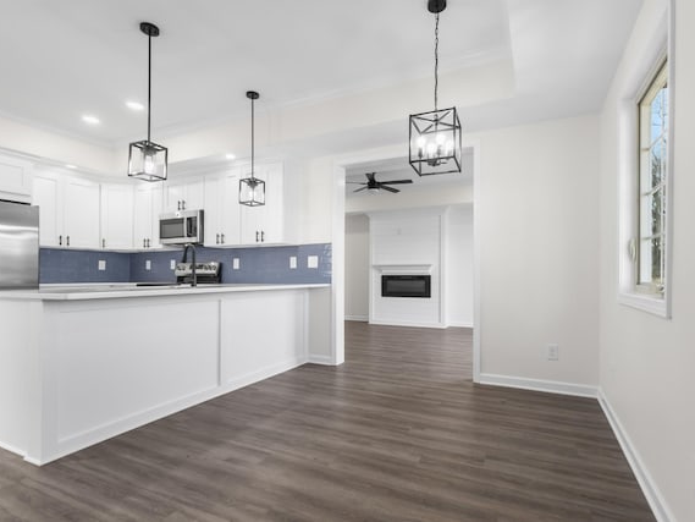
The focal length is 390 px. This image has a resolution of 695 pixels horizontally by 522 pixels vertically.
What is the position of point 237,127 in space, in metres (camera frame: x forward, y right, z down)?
(4.25, -1.18, -1.44)

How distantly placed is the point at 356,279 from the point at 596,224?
5876mm

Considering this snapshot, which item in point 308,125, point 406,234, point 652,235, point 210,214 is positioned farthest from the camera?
point 406,234

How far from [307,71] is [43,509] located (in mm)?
3245

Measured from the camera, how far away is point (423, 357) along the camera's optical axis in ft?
15.2

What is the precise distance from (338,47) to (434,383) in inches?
114

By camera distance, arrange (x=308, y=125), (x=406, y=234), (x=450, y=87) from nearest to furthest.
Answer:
(x=450, y=87)
(x=308, y=125)
(x=406, y=234)

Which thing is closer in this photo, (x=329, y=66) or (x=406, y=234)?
(x=329, y=66)

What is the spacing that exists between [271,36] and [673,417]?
10.4ft

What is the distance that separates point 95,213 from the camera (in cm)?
522

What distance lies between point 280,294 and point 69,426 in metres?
2.07

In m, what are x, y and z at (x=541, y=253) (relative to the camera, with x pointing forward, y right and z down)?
(3.28, 1.67, -0.06)

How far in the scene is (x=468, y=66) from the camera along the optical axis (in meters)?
3.07

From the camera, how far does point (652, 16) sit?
1740 millimetres

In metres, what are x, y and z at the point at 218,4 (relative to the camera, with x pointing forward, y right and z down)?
(2.50, -0.82, -1.62)

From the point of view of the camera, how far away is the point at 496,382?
3.42 m

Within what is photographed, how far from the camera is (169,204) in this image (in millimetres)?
5165

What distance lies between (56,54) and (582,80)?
12.8 ft

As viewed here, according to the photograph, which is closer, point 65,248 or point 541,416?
point 541,416

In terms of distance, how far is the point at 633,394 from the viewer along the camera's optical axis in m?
2.03

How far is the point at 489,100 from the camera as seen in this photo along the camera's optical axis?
2.96 m

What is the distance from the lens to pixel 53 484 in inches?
73.7

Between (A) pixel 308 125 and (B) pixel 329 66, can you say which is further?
(A) pixel 308 125
